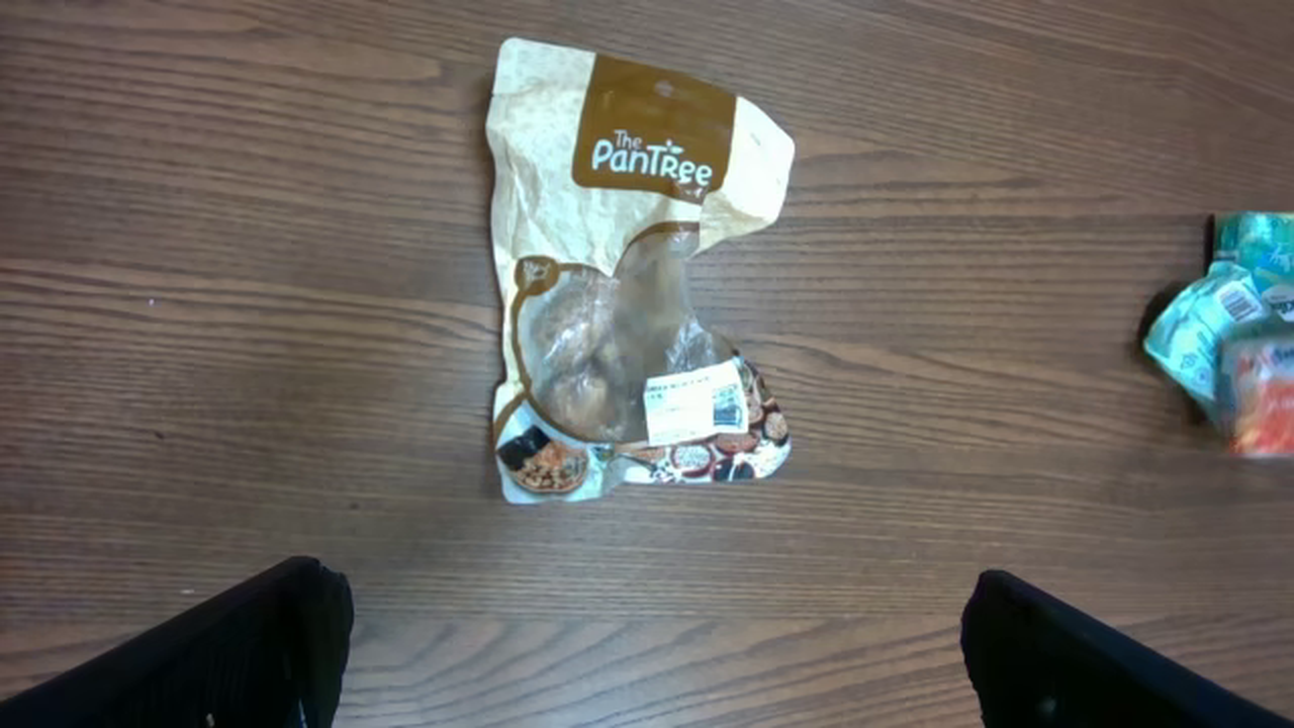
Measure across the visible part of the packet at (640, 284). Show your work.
Physical size ~ 19.5 cm
Edges: (640, 65), (640, 482)
Apparent size = 482 - 65 = 417 px
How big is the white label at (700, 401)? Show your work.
Physical size ~ 4.6 cm
Edges: (646, 411), (742, 395)
Apparent size = sqrt((742 - 646)**2 + (411 - 395)**2) = 97 px
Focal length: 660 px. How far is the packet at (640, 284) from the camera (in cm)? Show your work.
Depth = focal length * physical size / apparent size = 660 * 19.5 / 417 = 30.9 cm
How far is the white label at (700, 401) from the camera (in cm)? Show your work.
Depth = focal length * physical size / apparent size = 660 * 4.6 / 97 = 31.3 cm
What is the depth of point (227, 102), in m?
0.307
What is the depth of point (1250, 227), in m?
0.441
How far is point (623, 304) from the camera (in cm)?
32.3
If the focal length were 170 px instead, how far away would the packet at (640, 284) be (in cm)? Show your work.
Depth = focal length * physical size / apparent size = 170 * 19.5 / 417 = 7.9 cm
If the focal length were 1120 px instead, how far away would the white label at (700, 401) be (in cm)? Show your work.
Depth = focal length * physical size / apparent size = 1120 * 4.6 / 97 = 53.1 cm
